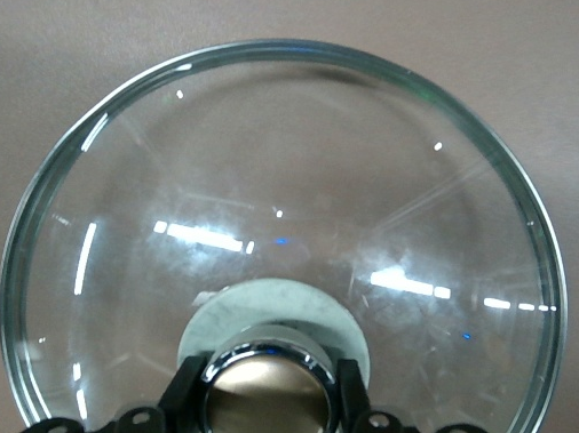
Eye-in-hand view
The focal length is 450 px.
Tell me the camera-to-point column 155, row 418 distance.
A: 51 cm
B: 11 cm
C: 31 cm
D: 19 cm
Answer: B: 11 cm
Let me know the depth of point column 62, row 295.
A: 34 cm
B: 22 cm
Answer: B: 22 cm
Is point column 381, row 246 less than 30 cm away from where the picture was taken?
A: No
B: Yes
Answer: B: Yes
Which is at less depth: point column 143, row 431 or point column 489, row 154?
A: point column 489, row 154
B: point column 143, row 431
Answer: B: point column 143, row 431
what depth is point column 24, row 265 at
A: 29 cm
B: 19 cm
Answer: B: 19 cm
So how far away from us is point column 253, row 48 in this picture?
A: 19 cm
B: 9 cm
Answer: A: 19 cm
